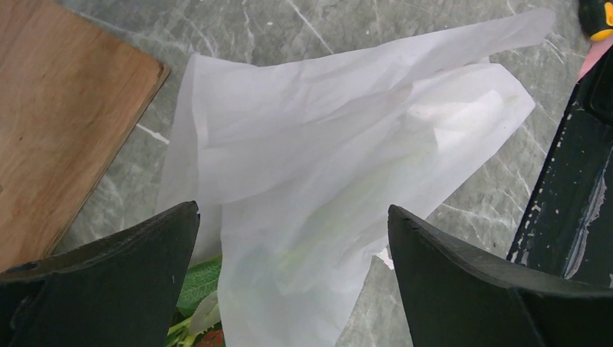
Q1. I need to know which is nearer the camera, the spot at pixel (103, 147) or the spot at pixel (486, 193).
A1. the spot at pixel (103, 147)

Q2. Between the spot at pixel (451, 249) and the spot at pixel (598, 241), which is further from where the shot was taken?
A2. the spot at pixel (598, 241)

Q3. What depth does the camera see the spot at pixel (350, 163) at?
A3. approximately 314 millimeters

Q4. how about the spot at pixel (443, 89), is it farther than 600 millimeters from the camera
A4. no

Q5. what is distance of the spot at pixel (482, 240) to the camera
A5. approximately 357 millimeters

Q6. how far the spot at pixel (451, 249) from the spot at pixel (350, 163)
A6. approximately 223 millimeters

